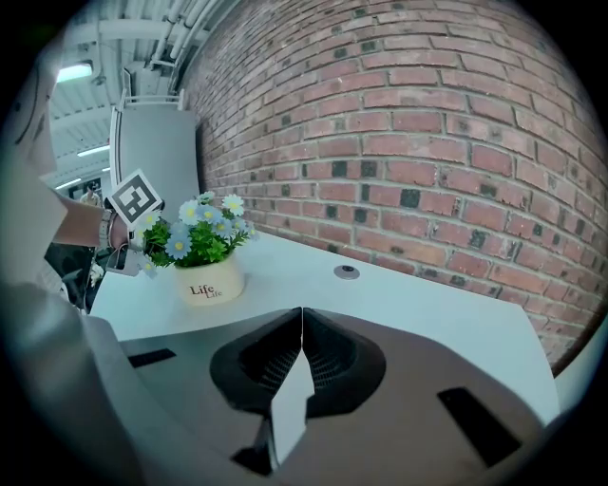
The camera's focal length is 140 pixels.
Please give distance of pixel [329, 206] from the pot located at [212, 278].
0.336 m
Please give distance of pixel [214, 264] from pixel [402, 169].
0.414 m
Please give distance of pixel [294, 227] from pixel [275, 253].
0.136 m
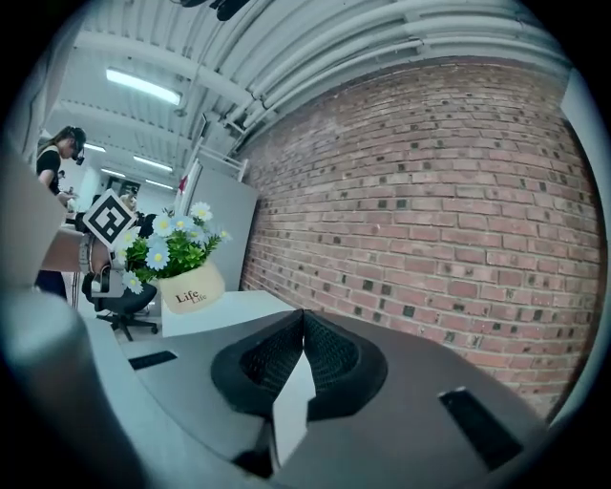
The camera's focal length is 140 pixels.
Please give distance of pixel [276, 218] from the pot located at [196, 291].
0.859 m
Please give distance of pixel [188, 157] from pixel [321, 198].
4.025 m
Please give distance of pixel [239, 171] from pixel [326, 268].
1.599 m
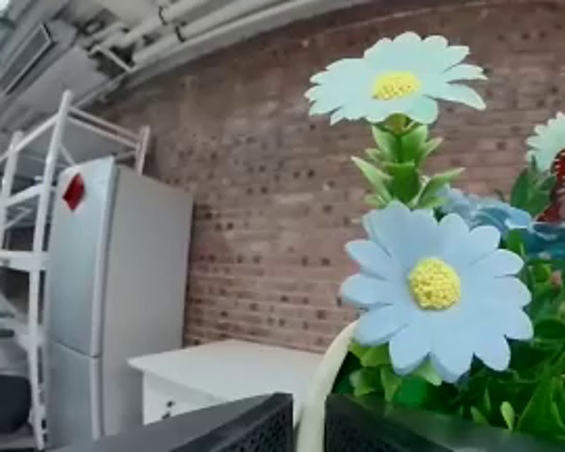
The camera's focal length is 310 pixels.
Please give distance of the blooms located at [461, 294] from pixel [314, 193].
1.369 m
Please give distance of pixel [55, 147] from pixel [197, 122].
0.836 m
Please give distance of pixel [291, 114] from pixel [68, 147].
1.513 m
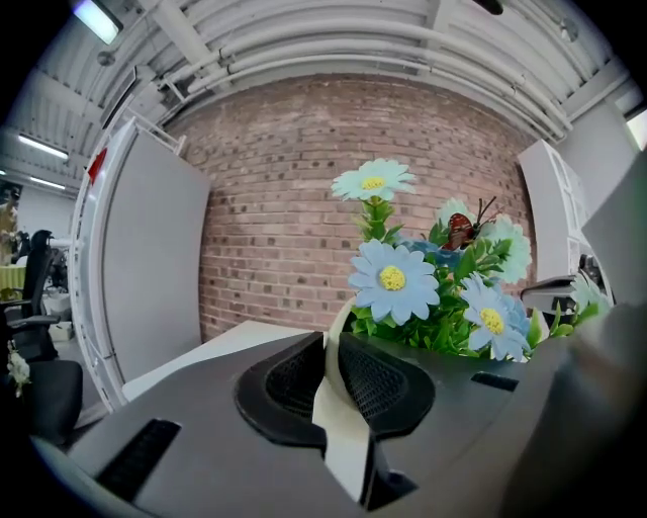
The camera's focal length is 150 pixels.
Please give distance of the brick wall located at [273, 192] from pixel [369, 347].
0.815 m
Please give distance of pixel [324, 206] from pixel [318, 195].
0.064 m
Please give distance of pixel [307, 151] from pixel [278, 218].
0.400 m
